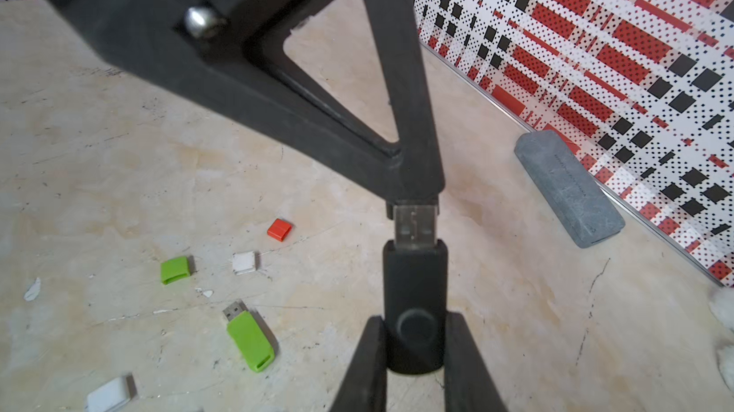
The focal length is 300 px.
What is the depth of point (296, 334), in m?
0.252
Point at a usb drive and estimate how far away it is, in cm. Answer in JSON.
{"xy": [247, 336], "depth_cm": 23.5}
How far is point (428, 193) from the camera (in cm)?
8.7
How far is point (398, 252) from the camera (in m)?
0.085
